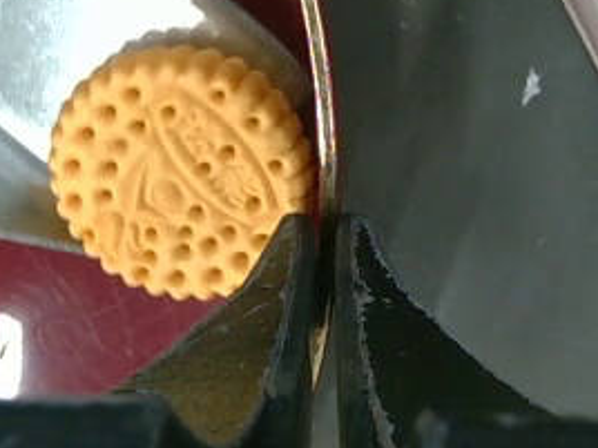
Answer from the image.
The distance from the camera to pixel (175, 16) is 13.6cm.
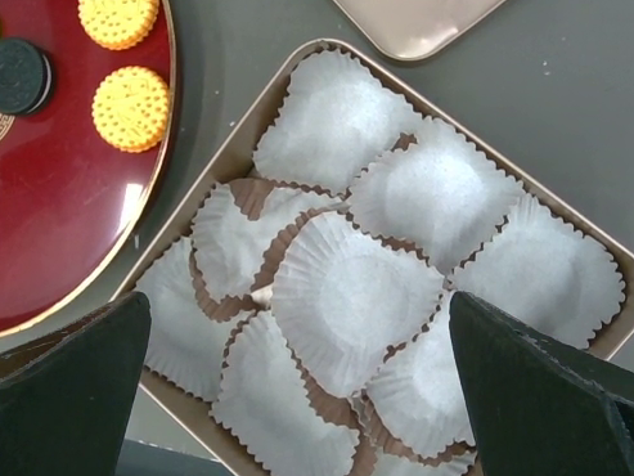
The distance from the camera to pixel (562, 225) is 23.2cm.
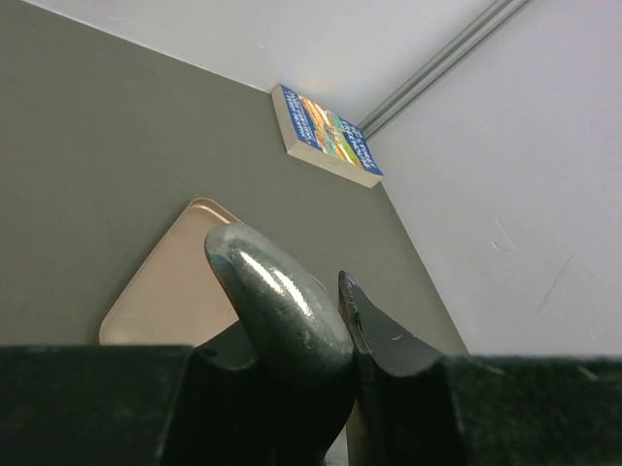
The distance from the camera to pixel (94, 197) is 31.2cm.
